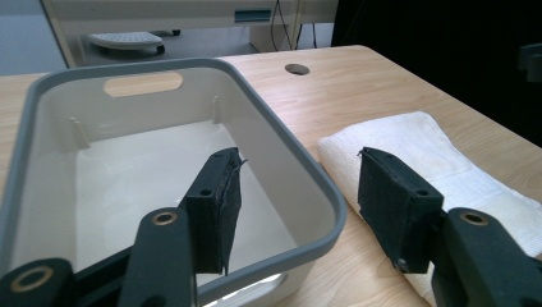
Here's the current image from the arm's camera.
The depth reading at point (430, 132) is 341 millimeters.
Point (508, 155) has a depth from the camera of 403 millimeters.
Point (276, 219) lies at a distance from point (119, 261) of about 215 millimeters.
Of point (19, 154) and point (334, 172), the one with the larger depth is point (334, 172).
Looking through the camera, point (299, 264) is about 163 millimeters away.
